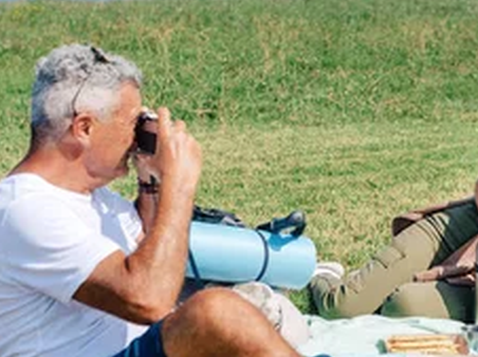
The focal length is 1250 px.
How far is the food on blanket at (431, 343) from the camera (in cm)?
602.3
